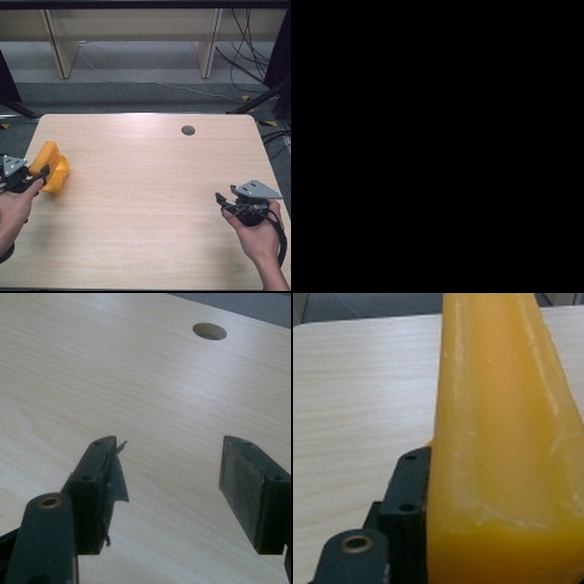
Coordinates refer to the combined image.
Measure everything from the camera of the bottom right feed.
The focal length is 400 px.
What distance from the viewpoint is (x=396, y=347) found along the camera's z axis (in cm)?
37.3

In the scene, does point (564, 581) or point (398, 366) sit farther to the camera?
point (398, 366)

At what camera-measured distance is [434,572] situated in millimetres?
69

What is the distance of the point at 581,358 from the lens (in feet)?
1.165

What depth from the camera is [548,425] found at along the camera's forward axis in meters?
0.081

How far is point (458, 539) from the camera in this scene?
64mm

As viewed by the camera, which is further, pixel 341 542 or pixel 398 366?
pixel 398 366

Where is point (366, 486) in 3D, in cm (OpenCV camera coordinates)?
(-4.5, 3.0, 25.4)

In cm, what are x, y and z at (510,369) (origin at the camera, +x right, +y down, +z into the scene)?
(1.8, -1.7, 9.8)

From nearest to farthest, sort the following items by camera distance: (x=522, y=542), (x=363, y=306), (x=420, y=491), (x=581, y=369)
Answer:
(x=522, y=542), (x=420, y=491), (x=581, y=369), (x=363, y=306)

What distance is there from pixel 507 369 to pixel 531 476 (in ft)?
0.115

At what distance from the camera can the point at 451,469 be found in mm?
72

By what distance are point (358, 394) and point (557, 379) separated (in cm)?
24.9

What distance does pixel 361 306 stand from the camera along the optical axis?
170.9 centimetres

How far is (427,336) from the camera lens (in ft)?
1.271

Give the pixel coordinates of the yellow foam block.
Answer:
[504,458]

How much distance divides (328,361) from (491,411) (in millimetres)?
298

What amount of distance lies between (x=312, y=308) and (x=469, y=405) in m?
1.786
